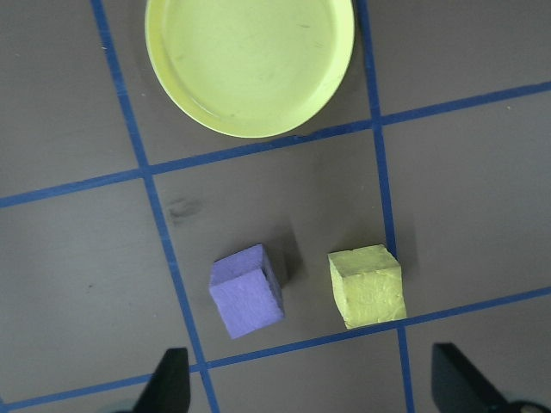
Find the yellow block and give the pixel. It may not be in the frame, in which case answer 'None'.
<368, 286>
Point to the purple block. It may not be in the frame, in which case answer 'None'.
<248, 291>
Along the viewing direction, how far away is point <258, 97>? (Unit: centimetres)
about 39.5cm
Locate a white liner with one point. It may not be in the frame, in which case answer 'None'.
None
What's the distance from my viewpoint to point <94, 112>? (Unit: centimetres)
about 39.4cm
